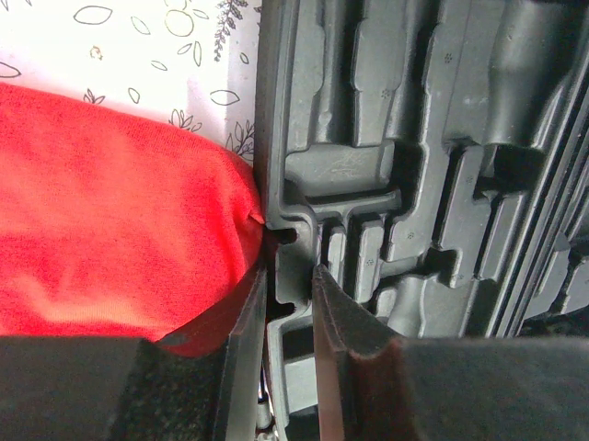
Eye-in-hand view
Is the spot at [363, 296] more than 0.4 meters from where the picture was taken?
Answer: No.
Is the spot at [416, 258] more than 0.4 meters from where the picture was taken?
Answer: No.
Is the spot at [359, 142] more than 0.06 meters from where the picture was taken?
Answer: Yes.
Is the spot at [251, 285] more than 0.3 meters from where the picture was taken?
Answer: No.
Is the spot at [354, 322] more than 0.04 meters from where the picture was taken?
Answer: Yes.
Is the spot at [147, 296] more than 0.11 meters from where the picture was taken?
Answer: Yes.
